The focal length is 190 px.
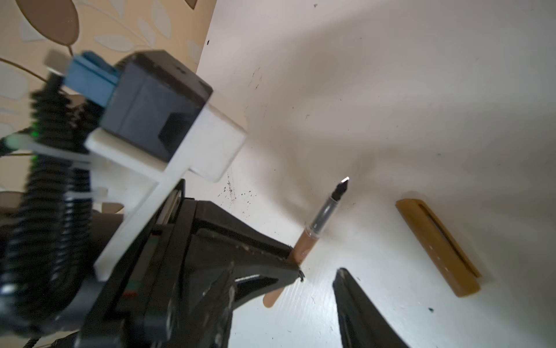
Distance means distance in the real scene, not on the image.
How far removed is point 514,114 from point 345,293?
0.14 m

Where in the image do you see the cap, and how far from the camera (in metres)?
(437, 246), 0.119 metres

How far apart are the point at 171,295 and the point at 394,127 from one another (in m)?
0.18

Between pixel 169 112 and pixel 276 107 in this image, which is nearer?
pixel 169 112

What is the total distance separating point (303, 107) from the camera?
232mm

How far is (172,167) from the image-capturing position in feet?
0.24

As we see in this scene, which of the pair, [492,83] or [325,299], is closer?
[492,83]

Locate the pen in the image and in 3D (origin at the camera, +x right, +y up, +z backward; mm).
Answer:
(318, 222), at (24, -36, -139)

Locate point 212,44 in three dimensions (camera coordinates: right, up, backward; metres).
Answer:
(-0.181, 0.290, -0.484)

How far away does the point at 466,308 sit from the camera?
0.11 meters

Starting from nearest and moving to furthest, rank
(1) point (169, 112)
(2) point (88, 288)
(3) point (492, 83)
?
1. (1) point (169, 112)
2. (2) point (88, 288)
3. (3) point (492, 83)

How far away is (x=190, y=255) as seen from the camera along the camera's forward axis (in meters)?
0.10

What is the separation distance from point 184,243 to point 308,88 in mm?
198

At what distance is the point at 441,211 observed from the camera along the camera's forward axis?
129mm

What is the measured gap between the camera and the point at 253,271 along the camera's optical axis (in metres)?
0.12

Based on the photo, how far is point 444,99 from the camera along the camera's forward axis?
0.458 feet

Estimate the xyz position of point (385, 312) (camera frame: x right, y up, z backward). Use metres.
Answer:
(0.072, -0.096, -0.139)

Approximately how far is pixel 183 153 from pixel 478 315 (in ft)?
0.57

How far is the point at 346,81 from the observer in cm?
19.8
